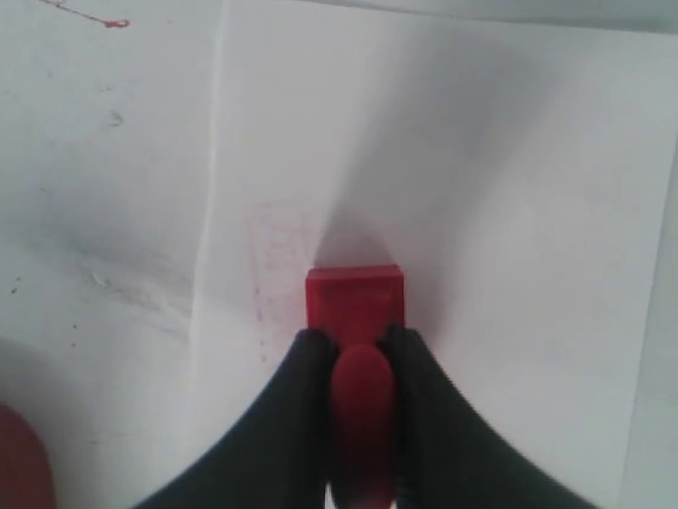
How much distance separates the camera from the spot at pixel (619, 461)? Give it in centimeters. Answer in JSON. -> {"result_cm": 14.6}
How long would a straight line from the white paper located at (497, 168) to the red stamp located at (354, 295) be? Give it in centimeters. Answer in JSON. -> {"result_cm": 4.8}
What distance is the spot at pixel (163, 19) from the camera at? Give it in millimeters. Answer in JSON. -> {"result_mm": 132}
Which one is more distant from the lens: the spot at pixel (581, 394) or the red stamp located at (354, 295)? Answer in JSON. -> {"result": "spot at pixel (581, 394)"}
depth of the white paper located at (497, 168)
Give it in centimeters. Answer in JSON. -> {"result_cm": 13.6}
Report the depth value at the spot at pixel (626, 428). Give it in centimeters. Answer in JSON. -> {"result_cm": 14.5}
